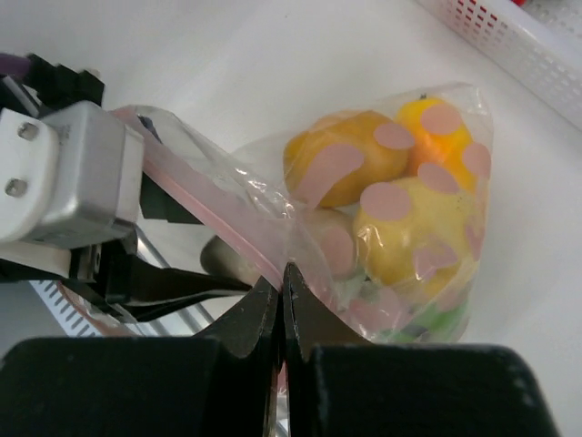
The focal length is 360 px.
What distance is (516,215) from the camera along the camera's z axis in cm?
32.1

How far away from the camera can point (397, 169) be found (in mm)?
217

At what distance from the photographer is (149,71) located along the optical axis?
40.3 centimetres

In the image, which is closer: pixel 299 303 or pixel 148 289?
pixel 299 303

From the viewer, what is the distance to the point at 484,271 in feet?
1.051

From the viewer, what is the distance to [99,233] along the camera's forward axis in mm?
119

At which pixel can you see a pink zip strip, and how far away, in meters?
(218, 223), 0.131 meters

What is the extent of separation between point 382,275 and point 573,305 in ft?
0.738

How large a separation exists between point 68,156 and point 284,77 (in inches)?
11.93

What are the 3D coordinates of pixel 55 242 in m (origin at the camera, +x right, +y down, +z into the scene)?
(-0.086, 0.008, 0.129)

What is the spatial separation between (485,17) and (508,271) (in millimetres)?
214

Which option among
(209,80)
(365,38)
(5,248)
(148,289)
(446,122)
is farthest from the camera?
(209,80)

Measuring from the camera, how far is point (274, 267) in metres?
0.127

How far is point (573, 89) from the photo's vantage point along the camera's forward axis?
0.266 metres

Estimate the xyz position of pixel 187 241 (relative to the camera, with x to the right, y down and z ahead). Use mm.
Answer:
(-107, 21, 370)

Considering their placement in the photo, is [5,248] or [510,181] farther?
[510,181]

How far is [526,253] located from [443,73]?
7.38 inches

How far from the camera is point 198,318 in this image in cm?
35.7
